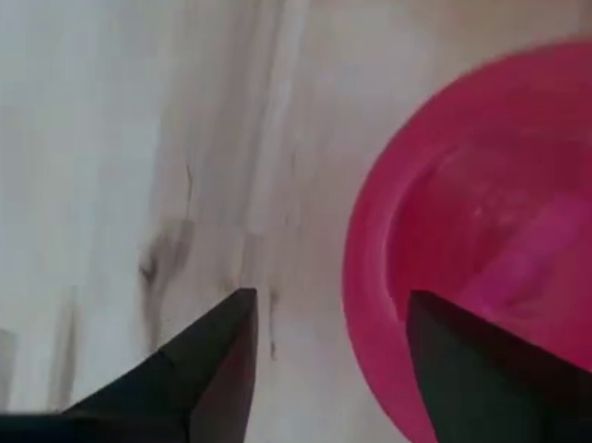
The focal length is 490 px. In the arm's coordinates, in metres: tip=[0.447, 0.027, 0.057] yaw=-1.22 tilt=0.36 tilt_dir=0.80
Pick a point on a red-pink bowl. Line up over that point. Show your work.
Red-pink bowl: at (531, 247)
Where the gripper would land: (348, 281)
Gap right in the picture: about 0.057 m
Gap up in the picture: about 0.013 m
Picture right, in the arm's axes = (cos(yaw), sin(yaw)) = (cos(-1.22), sin(-1.22)) = (0.344, -0.939)
Picture up, in the arm's axes = (-sin(yaw), cos(yaw)) = (0.939, 0.344)
Move = gap right * picture right + gap up * picture up = 0.057 * (0.344, -0.939) + 0.013 * (0.939, 0.344) = (0.032, -0.049) m
Goal = tip + move = (0.447, 0.027) + (0.032, -0.049) = (0.479, -0.022) m
Distance to move = sqrt(0.032^2 + (-0.049)^2) = 0.059 m
Lined up already (within 0.02 m)? 0.059 >= 0.02, so no
